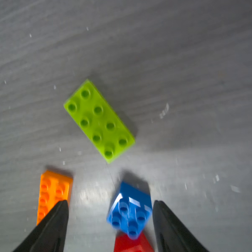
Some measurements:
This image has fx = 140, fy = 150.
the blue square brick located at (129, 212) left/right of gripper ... right
